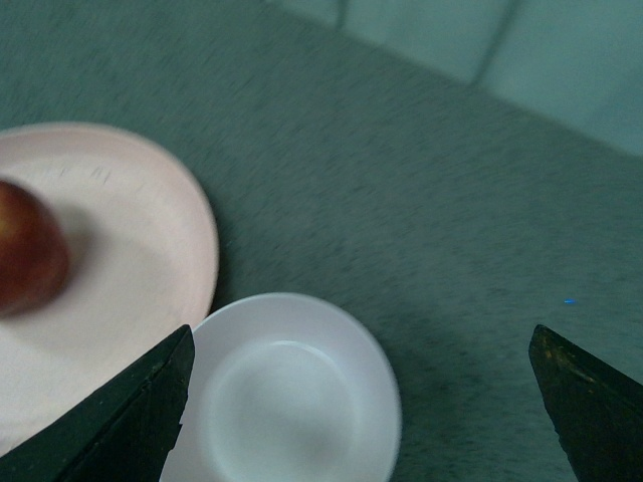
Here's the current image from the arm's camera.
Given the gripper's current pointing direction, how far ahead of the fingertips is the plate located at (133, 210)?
19.5 cm.
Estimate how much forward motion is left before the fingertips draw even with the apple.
12.9 cm.
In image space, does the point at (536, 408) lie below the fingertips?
Yes.
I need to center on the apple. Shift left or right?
Left.
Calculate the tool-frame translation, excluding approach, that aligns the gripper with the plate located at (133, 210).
Left: 15.0 cm; down: 5.6 cm.
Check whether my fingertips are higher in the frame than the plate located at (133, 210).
No.
